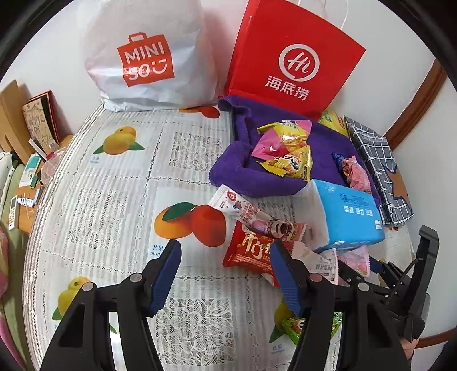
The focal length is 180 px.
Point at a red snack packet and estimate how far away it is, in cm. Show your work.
Position in the image: (248, 250)
Edges: (250, 271), (264, 235)
Span in the image = √((264 - 250)² + (271 - 235)²) = 39 px
Physical span ≈ 4.0 cm
Depth = focal length · physical span / span in the image = 180 · 4.0 / 39 = 18.5 cm
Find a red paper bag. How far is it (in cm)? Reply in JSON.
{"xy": [292, 61], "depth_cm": 23.4}
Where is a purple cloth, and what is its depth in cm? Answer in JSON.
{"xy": [237, 170], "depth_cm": 20.7}
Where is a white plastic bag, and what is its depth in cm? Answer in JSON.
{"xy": [165, 66], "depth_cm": 20.7}
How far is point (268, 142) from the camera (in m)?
0.259
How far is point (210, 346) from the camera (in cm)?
12.6
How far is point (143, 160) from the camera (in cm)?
22.1
